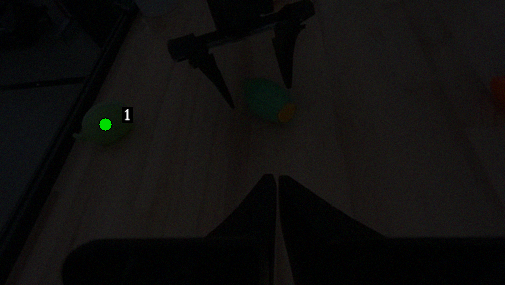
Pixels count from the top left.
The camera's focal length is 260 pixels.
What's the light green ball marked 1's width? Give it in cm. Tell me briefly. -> Best guess: 7.0 cm.
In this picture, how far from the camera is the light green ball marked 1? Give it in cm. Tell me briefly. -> About 34.9 cm.
